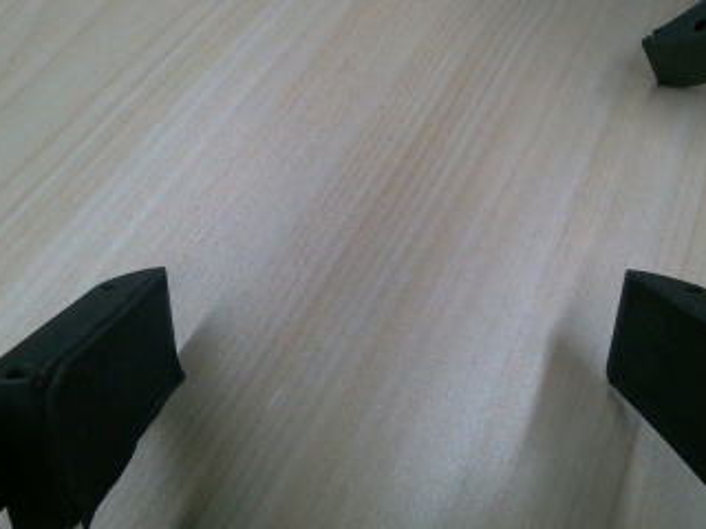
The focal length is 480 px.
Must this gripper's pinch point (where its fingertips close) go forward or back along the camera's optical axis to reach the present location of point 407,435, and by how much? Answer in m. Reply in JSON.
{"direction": "back", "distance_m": 0.019}

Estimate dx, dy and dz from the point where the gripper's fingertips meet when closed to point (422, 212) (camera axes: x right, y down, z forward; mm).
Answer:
(8, -20, 3)

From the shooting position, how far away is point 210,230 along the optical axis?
0.112m

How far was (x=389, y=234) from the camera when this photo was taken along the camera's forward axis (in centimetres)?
11.3

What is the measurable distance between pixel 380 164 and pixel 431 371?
54mm

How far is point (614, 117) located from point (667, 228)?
35 millimetres

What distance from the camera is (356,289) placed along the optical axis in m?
0.107

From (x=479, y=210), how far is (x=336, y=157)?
0.126ft

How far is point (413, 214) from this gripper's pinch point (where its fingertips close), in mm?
20

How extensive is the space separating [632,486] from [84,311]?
102 millimetres

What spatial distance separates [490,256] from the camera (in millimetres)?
112

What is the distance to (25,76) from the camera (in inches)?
5.15

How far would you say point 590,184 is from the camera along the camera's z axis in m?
0.122

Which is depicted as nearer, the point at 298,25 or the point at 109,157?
the point at 109,157

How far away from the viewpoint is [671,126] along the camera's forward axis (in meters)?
0.131

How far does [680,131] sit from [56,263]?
0.162m

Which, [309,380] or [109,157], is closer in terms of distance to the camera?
[309,380]

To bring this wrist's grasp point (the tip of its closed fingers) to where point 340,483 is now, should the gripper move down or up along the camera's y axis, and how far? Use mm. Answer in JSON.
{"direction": "down", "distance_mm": 34}

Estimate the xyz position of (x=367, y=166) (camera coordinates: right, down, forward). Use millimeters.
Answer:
(4, -25, 122)

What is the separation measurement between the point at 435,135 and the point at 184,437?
9.4 centimetres

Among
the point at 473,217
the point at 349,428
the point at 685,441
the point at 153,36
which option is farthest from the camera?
the point at 153,36

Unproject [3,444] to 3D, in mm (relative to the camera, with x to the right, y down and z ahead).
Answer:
(-42, 22, 57)

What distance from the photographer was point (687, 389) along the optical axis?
72 millimetres

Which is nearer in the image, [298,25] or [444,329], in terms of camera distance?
[444,329]

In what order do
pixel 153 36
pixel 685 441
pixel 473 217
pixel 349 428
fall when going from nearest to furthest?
pixel 685 441, pixel 349 428, pixel 473 217, pixel 153 36

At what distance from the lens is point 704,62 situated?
12.2 centimetres

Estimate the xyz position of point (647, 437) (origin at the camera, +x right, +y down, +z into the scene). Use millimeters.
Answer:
(59, 35, 96)
